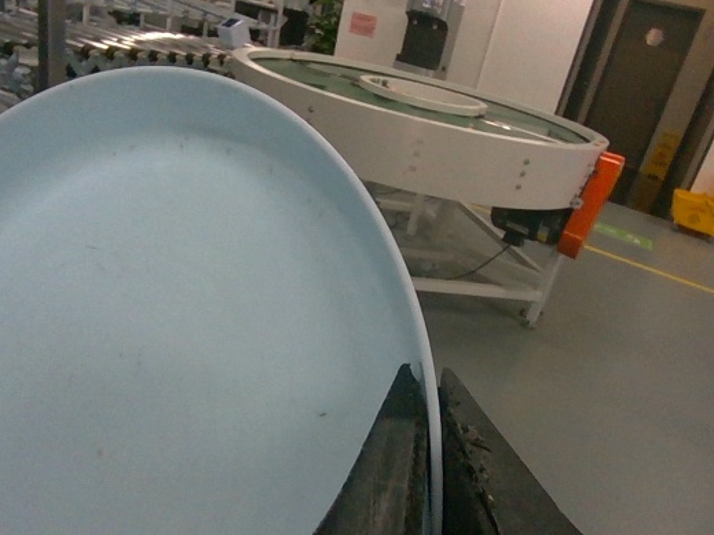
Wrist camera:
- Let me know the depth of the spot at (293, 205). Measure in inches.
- 5.0 in.
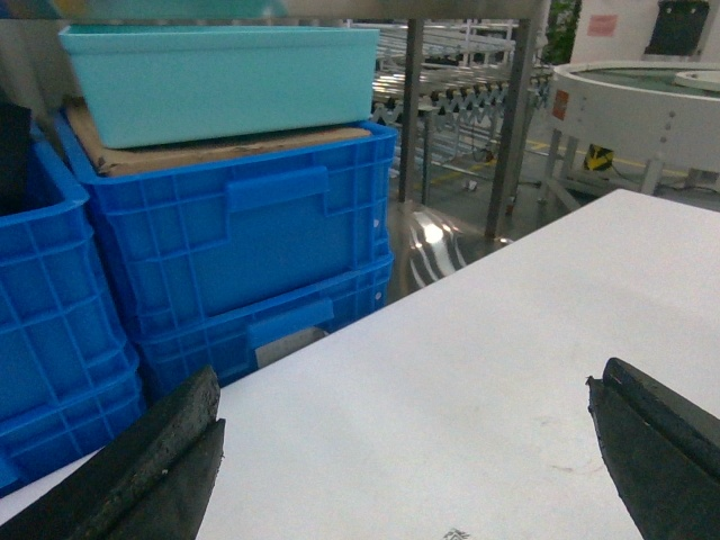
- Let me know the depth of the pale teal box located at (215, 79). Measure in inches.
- 17.4 in.
